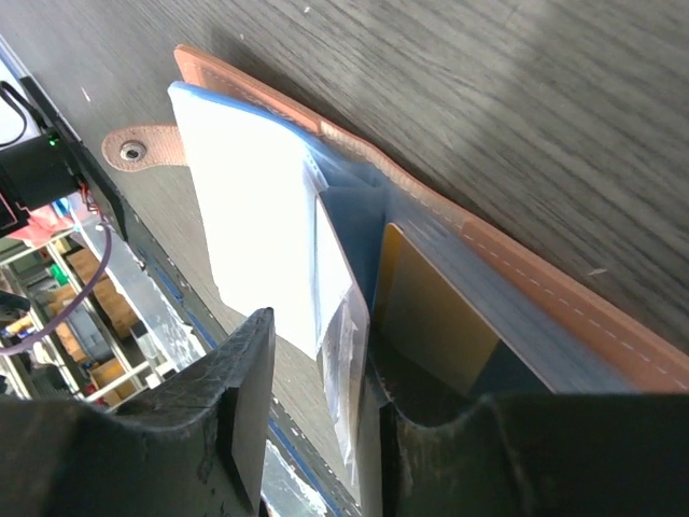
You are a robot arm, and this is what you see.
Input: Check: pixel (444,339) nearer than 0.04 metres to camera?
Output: No.
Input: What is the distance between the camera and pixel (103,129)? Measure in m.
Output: Around 0.319 metres.
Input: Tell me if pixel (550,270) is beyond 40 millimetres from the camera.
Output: Yes.
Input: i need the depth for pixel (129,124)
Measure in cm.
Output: Around 26.0 centimetres.
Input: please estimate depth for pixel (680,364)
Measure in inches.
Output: Around 3.0 inches.
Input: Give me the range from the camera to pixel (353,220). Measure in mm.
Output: Around 107 millimetres.
